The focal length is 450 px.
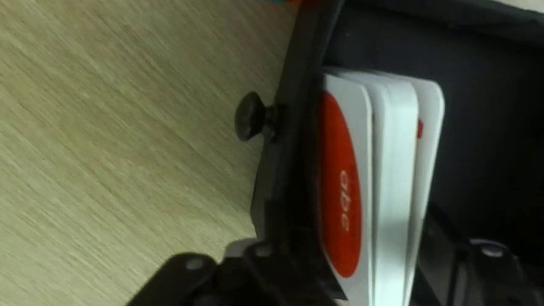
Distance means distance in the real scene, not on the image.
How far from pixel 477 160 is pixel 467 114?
0.098ft

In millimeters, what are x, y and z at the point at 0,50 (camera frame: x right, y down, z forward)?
(-135, -51, 226)

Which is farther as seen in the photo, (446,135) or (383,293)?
(446,135)

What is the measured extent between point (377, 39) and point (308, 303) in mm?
177

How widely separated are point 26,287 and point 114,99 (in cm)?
12.7

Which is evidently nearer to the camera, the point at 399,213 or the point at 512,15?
the point at 399,213

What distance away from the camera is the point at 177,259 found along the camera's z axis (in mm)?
117

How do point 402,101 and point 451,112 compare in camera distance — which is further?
point 451,112

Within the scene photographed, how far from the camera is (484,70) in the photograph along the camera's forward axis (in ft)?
0.81

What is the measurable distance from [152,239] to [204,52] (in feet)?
0.37

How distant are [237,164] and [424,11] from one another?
12.3 cm

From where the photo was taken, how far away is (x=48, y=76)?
0.23 meters

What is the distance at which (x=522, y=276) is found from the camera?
0.352 feet

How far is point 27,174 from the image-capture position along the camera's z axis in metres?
0.24

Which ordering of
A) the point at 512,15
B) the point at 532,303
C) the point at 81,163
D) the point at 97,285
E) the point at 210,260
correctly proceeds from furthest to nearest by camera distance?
the point at 97,285
the point at 81,163
the point at 512,15
the point at 210,260
the point at 532,303

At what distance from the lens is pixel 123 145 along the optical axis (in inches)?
9.66

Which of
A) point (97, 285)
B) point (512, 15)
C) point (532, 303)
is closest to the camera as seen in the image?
point (532, 303)

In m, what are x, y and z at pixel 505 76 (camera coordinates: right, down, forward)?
(0.128, -0.042, 0.249)

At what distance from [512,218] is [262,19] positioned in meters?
0.19

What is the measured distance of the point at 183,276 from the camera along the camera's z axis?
0.360 feet

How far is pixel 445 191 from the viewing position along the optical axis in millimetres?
269

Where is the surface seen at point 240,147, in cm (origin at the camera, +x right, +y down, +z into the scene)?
(-1.8, -0.3, 25.3)

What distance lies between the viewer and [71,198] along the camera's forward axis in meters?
0.25
